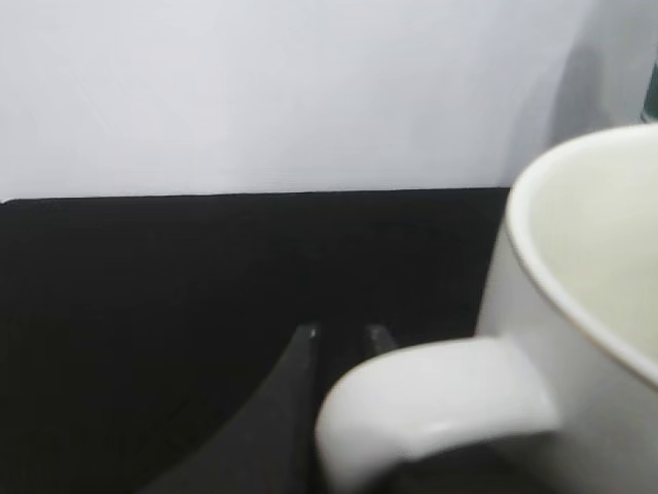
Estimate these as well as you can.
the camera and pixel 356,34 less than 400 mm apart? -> Yes
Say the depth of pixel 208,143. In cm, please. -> The camera is 24.8 cm from pixel 208,143.
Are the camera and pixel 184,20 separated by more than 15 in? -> No
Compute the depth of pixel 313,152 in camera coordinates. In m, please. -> Roughly 0.248 m.
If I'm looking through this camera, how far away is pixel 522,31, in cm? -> About 21.4 cm from the camera.
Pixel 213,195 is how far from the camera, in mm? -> Around 267 mm.
